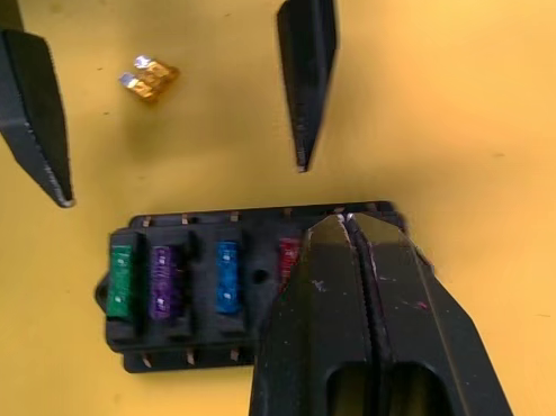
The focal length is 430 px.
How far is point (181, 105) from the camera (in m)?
0.17
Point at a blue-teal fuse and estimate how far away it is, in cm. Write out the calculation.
Location: (226, 252)
Edges: (228, 241), (228, 313)
Size in the image = 313 - 241 = 72 px
True size ≈ 2.2 cm
Depth = focal length × true size / size in the image = 430 × 2.2 / 72 = 13.1 cm
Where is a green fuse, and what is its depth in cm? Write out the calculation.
Location: (122, 254)
Edges: (119, 245), (119, 318)
Size in the image = 318 - 245 = 73 px
True size ≈ 2.2 cm
Depth = focal length × true size / size in the image = 430 × 2.2 / 73 = 13.0 cm
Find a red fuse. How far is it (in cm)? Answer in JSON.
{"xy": [284, 258], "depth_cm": 14.0}
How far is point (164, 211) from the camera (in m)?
0.16
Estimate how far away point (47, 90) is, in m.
0.12
